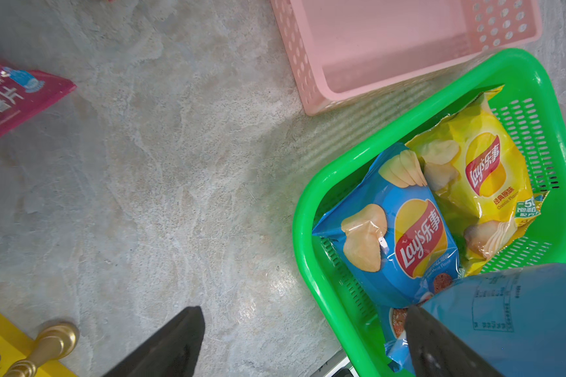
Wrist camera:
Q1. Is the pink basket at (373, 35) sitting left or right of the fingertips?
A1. right

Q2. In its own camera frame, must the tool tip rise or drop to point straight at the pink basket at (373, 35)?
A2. up

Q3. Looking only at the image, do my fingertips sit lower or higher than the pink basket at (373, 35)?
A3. lower

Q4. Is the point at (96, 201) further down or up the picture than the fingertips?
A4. up

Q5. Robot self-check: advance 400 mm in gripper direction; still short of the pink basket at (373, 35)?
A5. no

